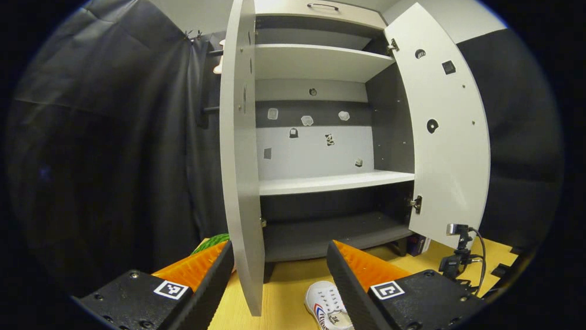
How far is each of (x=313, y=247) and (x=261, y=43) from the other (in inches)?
33.35

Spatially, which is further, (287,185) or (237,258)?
(287,185)

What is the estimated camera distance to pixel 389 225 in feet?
1.724

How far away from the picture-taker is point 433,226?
1.244 feet

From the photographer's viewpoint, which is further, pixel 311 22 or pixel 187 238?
pixel 187 238

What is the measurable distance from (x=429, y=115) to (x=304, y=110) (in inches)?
18.01

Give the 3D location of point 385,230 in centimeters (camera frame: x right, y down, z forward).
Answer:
(28.9, 22.8, 50.1)

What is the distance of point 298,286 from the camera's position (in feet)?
1.365

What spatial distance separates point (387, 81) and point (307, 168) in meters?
0.488

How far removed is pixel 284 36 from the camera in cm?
57.2

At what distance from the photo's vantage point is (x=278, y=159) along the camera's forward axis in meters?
0.701

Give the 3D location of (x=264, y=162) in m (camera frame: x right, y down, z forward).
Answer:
(-0.107, -0.009, 0.695)

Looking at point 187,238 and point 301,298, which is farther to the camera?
point 187,238

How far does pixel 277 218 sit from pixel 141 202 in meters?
0.541

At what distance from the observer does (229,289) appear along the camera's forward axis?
0.392 metres

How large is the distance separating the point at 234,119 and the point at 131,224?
659 mm

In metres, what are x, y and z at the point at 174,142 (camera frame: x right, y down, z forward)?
(-0.568, -0.120, 0.772)

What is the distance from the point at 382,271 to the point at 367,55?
64.6 cm

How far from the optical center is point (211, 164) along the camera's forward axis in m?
0.871

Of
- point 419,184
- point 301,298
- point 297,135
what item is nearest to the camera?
point 301,298

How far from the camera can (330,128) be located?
2.358 ft

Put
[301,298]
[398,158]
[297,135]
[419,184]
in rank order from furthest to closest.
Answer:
1. [297,135]
2. [398,158]
3. [419,184]
4. [301,298]

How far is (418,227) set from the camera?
43.9cm
